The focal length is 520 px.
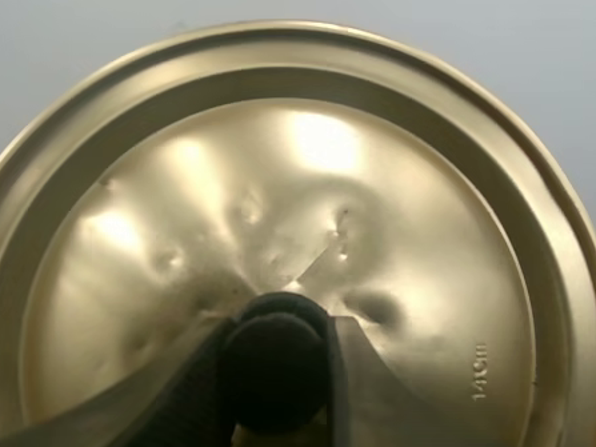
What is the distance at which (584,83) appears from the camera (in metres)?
0.419

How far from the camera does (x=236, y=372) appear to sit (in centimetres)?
11.5

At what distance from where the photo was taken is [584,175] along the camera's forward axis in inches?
17.11

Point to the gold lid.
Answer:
(260, 238)

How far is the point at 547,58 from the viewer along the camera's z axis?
41.3cm

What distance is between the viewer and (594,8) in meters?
0.410

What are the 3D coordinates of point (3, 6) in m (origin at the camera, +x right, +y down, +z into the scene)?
(-0.213, -0.158, 0.385)

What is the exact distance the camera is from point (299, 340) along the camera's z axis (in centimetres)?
11.4

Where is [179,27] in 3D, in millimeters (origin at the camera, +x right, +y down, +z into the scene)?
(-89, -147, 391)

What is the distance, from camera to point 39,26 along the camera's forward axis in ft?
1.271

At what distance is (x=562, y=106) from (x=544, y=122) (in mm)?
21

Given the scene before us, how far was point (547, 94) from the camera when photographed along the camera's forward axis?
0.418m
